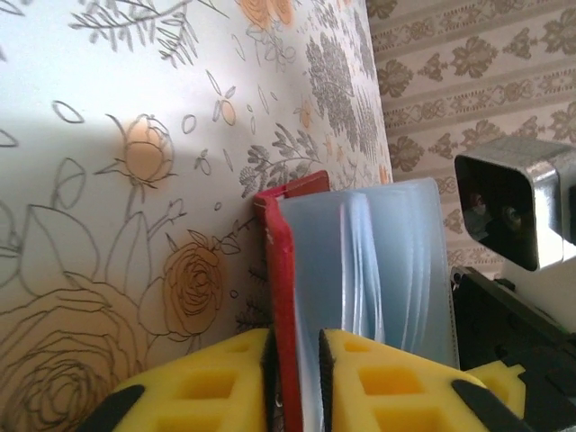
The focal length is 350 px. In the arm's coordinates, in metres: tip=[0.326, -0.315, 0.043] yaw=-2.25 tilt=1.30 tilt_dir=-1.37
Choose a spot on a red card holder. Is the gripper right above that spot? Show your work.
Red card holder: pixel (279, 233)
Spot straight below the gripper: (212, 347)
Error right in the picture ≈ -0.029 m (as if seen from straight overhead; perspective puts the point's pixel right of the landing spot)
Error up in the picture ≈ 0.020 m
Picture right, in the arm's axes = (cos(yaw), sin(yaw)) = (cos(-2.25), sin(-2.25)) = (-0.628, -0.778)
Picture up, in the arm's axes = (-sin(yaw), cos(yaw)) = (0.778, -0.628)
Move = error right * picture right + error up * picture up = -0.029 * (-0.628, -0.778) + 0.020 * (0.778, -0.628) = (0.034, 0.010) m
Target = tip + move = (0.326, -0.315) + (0.034, 0.010) = (0.360, -0.305) m
Length of the move = sqrt(0.034^2 + 0.010^2) = 0.035 m
Lined up (within 0.02 m)? 0.035 >= 0.02, so no
